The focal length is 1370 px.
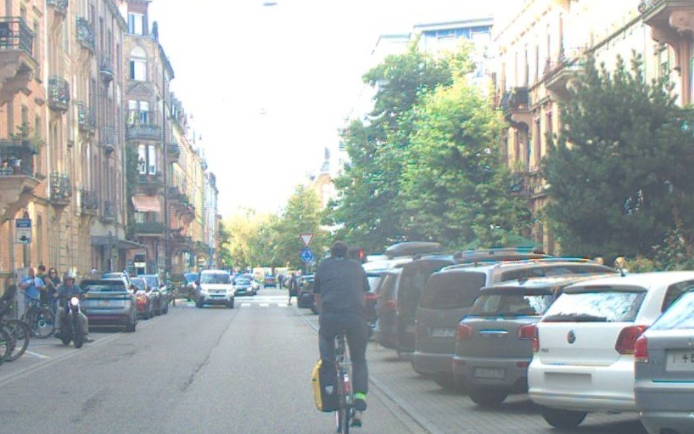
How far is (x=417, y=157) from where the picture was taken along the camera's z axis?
62157 mm

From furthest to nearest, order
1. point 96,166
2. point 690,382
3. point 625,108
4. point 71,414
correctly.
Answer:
point 96,166 → point 625,108 → point 71,414 → point 690,382

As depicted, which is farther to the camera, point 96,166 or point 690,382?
point 96,166

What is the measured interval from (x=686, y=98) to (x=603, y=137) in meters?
4.06

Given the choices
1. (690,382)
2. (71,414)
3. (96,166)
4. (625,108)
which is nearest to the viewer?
(690,382)

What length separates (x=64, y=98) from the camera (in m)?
55.1

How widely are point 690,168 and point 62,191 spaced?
89.8ft

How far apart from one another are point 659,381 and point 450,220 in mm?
46237

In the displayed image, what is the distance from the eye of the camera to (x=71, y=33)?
58.5 meters

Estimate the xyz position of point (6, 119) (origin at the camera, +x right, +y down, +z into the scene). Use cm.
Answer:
(-1066, -290, 4250)

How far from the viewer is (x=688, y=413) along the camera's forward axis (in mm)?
10477

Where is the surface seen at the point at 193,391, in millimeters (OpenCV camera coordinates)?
(-2078, 2245, 18430)

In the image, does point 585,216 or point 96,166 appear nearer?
point 585,216

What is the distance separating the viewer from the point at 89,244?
63.8 metres

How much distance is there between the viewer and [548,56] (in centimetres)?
5780

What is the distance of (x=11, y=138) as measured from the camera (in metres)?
44.6

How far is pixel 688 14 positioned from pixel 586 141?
14.9ft

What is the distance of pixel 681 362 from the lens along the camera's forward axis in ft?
34.8

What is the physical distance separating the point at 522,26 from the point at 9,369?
42.6 meters

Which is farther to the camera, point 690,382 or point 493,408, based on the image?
point 493,408

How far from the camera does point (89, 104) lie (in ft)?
212

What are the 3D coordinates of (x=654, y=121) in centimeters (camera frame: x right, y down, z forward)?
(783, -229, 3554)

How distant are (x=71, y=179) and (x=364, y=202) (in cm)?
1560
